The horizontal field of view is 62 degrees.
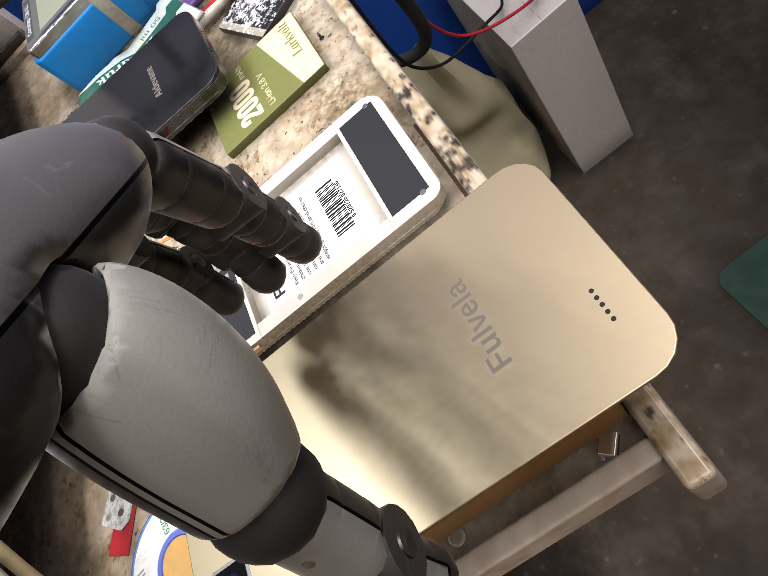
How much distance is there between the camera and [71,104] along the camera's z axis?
0.463 m

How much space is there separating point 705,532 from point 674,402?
15.1 centimetres

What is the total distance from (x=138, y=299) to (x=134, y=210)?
0.024 metres

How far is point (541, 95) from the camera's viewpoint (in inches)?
32.18

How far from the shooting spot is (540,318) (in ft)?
0.498

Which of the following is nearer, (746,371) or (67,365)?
(67,365)

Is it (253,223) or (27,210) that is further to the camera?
(253,223)

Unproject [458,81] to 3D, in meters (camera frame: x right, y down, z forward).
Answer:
(0.098, -0.272, 0.843)

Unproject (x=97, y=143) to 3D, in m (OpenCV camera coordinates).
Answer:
(-0.043, -0.021, 0.095)

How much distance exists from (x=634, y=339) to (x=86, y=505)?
0.867 feet

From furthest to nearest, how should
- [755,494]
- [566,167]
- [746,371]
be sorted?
[566,167], [746,371], [755,494]

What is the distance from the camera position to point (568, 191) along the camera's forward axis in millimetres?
977

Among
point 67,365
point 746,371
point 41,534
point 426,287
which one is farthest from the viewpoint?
point 746,371

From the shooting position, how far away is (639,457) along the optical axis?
0.174 metres

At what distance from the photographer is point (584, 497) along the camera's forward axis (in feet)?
0.582

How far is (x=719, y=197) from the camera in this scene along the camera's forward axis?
2.798 feet

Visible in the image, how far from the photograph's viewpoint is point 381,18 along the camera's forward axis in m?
0.937

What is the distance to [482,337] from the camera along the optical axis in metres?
0.158

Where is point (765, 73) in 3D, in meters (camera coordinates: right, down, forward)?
(0.525, -0.295, 0.880)

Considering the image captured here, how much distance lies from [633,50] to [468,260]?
985 mm

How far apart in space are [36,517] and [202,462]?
29.2cm

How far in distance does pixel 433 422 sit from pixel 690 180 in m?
0.853

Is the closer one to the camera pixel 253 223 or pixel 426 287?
pixel 253 223
